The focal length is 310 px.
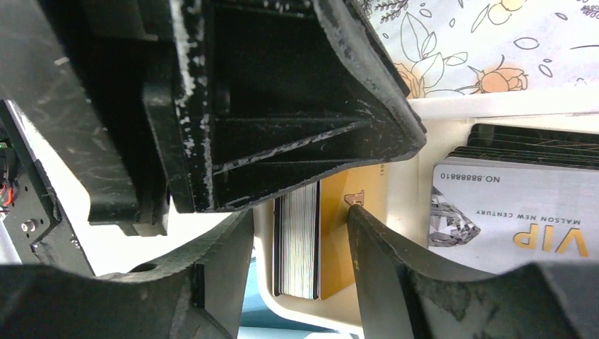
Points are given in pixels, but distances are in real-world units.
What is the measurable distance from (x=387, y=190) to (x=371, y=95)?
99mm

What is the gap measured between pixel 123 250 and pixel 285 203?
227mm

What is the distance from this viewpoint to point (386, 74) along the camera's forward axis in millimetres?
75

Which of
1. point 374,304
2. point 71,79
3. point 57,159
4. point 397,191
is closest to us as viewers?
point 71,79

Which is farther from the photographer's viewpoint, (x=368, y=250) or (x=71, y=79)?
(x=368, y=250)

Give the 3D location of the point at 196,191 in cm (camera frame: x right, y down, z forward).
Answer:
(-2.7, 0.5, 7.7)

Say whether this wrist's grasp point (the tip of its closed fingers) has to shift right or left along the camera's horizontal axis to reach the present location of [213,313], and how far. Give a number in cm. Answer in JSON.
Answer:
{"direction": "left", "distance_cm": 2.3}

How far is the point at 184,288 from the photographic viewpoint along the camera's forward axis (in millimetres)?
61

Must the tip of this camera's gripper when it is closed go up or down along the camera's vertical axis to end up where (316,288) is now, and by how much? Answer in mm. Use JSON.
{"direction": "down", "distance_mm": 36}

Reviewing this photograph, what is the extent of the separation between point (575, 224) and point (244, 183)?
14.0cm

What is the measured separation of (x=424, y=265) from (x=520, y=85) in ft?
0.392

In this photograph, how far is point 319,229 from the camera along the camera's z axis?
0.455ft

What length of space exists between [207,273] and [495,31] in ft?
0.537

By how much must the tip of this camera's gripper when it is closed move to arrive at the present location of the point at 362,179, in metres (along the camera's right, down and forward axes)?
(0.030, -0.015, 0.000)

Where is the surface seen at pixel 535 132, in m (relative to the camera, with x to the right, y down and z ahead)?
(0.105, -0.018, 0.137)

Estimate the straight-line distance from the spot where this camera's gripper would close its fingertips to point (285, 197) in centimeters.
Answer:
1.2

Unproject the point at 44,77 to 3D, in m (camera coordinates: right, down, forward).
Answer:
(-0.035, -0.013, 0.041)

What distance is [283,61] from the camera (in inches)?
2.55

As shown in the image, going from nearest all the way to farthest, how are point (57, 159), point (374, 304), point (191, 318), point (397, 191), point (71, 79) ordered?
point (71, 79) < point (191, 318) < point (374, 304) < point (397, 191) < point (57, 159)

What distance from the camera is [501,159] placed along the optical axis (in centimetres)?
13.9

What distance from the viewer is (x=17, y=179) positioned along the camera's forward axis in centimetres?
33.5

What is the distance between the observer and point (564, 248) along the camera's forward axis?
0.132m

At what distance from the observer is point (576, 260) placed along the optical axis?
131 millimetres

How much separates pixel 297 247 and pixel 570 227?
0.119 metres

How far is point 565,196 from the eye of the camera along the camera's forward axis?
12.8 cm

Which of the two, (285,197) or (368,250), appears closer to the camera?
(368,250)

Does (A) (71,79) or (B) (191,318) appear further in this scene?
(B) (191,318)
